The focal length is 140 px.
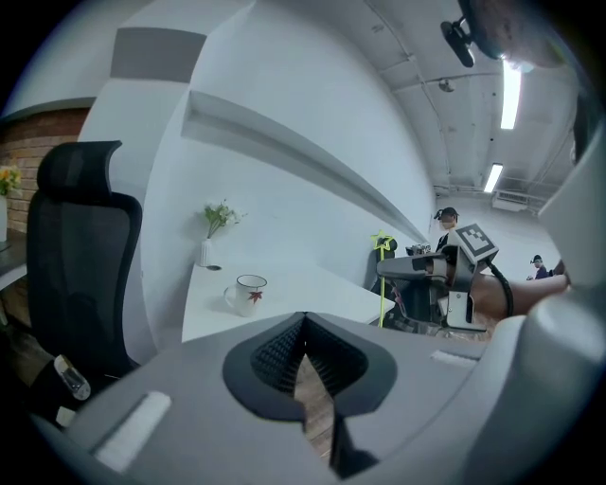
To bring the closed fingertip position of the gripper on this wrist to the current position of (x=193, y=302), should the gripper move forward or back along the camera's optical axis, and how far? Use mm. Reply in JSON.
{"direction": "forward", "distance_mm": 205}

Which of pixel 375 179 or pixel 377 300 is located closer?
pixel 377 300

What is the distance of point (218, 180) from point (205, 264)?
40.2cm

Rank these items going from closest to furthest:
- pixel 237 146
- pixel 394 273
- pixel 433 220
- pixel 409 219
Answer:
pixel 394 273, pixel 237 146, pixel 409 219, pixel 433 220

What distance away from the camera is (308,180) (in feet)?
2.98

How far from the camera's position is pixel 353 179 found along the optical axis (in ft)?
3.53

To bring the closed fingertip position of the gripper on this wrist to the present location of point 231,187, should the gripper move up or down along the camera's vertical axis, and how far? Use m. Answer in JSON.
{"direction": "up", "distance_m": 0.324}

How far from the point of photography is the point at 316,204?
0.98 meters

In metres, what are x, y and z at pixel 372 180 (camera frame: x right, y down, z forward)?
(0.595, -0.521, 1.097)

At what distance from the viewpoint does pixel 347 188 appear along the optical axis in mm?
1160

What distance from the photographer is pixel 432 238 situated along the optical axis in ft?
12.52

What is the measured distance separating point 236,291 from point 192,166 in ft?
2.01

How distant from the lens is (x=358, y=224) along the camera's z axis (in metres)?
1.33

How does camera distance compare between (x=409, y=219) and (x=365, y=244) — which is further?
(x=409, y=219)

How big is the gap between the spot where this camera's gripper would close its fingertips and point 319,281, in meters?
0.64

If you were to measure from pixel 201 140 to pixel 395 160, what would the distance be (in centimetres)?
185.1

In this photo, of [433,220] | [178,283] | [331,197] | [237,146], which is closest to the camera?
[178,283]

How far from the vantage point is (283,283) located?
0.61 m

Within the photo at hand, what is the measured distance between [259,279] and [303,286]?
291 millimetres

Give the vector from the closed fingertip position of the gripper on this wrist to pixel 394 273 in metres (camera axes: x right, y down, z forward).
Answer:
(0.132, -0.004, 0.084)

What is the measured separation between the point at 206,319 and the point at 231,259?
1.514ft

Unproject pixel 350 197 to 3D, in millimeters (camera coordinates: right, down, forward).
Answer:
(425, -390, 1204)

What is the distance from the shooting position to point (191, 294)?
34.7 centimetres

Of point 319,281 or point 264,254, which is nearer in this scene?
point 319,281

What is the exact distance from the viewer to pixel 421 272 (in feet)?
0.55

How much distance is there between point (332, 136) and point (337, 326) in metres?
1.00

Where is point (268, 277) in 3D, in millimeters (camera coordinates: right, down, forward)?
(-160, 167, 643)
